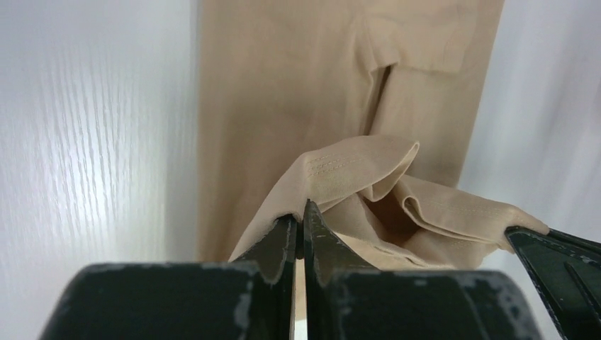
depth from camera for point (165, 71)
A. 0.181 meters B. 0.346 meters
A
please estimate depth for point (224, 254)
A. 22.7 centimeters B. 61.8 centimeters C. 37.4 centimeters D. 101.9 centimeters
A
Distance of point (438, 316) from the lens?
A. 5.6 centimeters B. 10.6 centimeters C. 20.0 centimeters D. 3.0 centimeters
D
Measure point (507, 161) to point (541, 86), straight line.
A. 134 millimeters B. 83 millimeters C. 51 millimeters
B
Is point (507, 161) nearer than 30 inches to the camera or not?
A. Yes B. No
A
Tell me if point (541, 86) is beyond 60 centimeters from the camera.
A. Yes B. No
B
